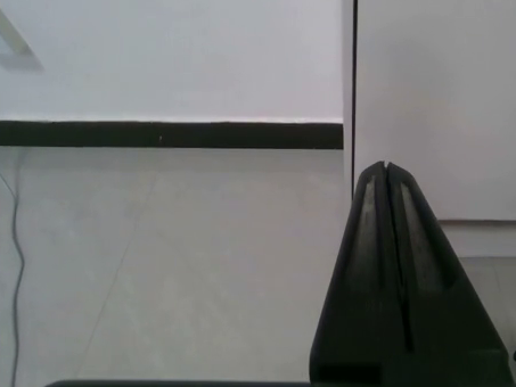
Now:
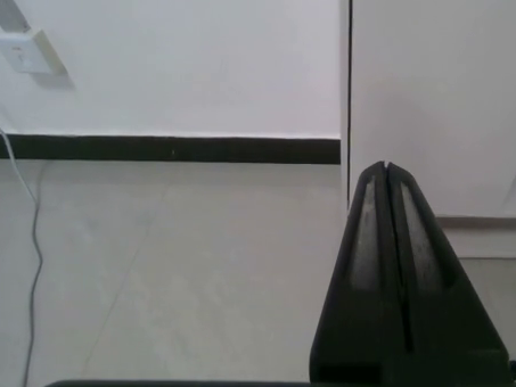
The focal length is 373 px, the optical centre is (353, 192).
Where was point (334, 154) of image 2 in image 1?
[336, 139]
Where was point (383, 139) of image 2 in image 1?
[392, 143]
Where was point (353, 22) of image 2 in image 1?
[358, 10]
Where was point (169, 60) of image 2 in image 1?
[146, 39]
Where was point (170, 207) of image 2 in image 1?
[159, 201]
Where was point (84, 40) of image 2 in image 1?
[45, 15]
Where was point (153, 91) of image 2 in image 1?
[131, 73]
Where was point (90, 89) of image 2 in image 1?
[60, 71]
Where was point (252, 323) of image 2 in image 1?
[250, 331]
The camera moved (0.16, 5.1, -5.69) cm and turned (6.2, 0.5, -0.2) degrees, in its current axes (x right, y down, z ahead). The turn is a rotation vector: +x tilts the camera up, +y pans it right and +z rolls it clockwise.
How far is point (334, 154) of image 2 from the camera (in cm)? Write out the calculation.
Same point in image 1: (336, 139)
Lens distortion: small
Without the rotation = (336, 139) rotated by (-6.2, -0.5, 0.2) degrees = (333, 180)
Parallax in y = 180 - 154 = 26 px
Pixels from centre = 180 - 192 = -12 px
Depth = (focal length × move down - pixels from centre × move ahead) / parallax = (373 × 5.1 - (-12) × (-5.69)) / 26 = (1902.3 - 68.28) / 26 = 1834.02 / 26 = 70.5 cm
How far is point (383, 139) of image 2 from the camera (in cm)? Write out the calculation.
Same point in image 1: (392, 143)
Lens distortion: small
Without the rotation = (392, 143) rotated by (-6.2, -0.5, 0.2) degrees = (389, 184)
Parallax in y = 184 - 139 = 45 px
Pixels from centre = 184 - 192 = -8 px
Depth = (focal length × move down - pixels from centre × move ahead) / parallax = (373 × 5.1 - (-8) × (-5.69)) / 45 = (1902.3 - 45.52) / 45 = 1856.78 / 45 = 41.3 cm
